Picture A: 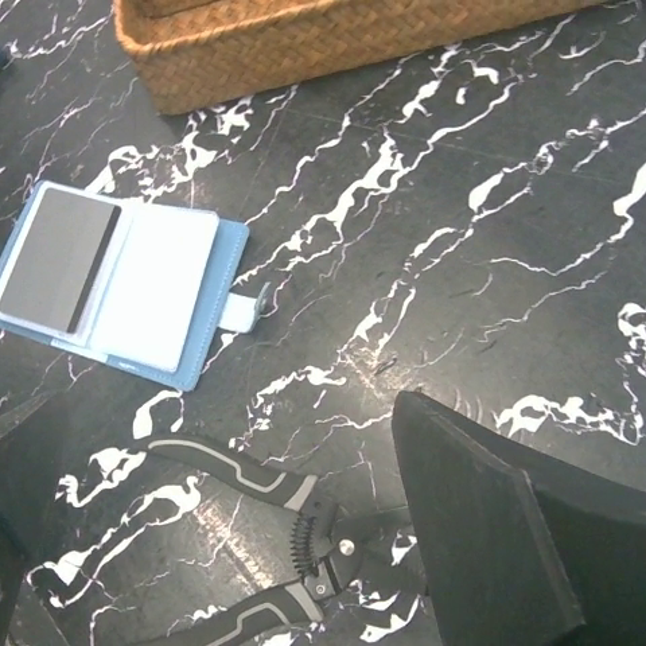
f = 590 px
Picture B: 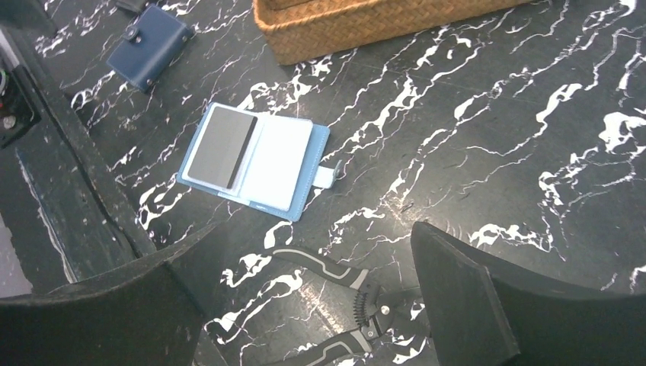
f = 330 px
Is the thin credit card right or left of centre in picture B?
left
